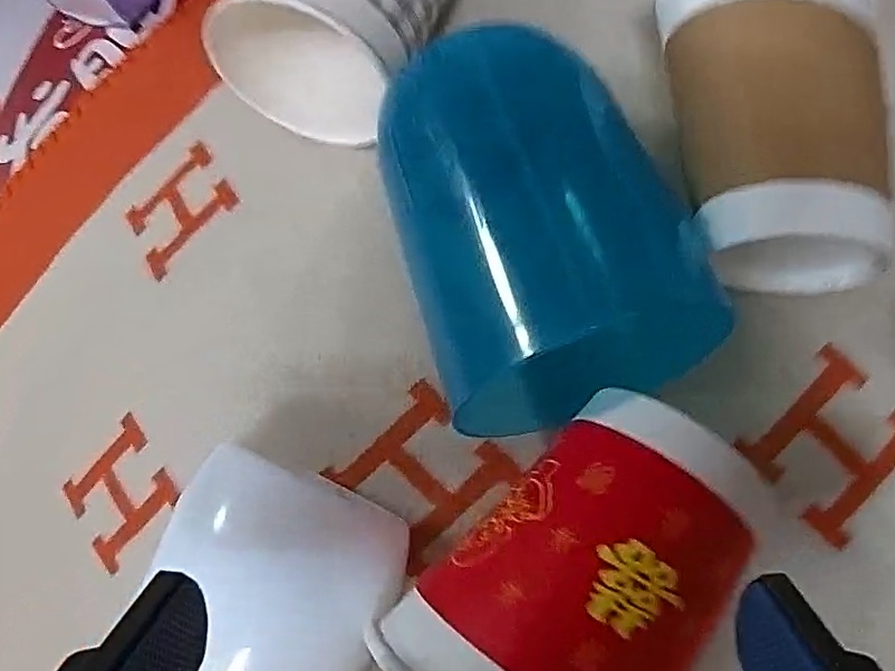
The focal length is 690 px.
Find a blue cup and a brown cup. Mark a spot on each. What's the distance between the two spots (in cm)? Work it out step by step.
Blue cup: at (561, 274), depth ≈ 14.1 cm
Brown cup: at (766, 16), depth ≈ 13.9 cm
Gap in the image plane ≈ 8.7 cm
Depth gap = 14.1 − 13.9 = 0.2 cm
Straight-line distance = √(gap in the image plane² + depth gap²) = √(8.7² + 0.2²) = 8.7 cm
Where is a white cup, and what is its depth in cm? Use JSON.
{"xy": [295, 561], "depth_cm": 15.4}
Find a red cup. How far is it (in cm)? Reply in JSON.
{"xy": [555, 636], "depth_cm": 12.1}
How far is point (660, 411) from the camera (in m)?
0.138
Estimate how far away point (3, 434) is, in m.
0.256
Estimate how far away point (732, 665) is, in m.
0.167
